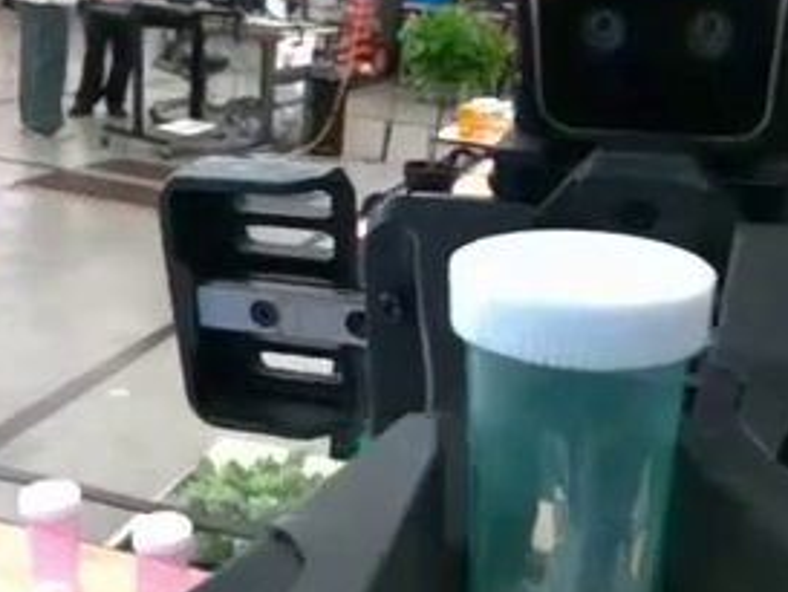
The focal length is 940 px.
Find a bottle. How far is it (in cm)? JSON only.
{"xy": [50, 498], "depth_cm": 44.9}
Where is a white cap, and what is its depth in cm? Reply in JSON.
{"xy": [575, 301], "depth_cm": 8.4}
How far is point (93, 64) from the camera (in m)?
5.454
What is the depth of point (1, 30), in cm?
548.5
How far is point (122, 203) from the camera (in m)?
4.637
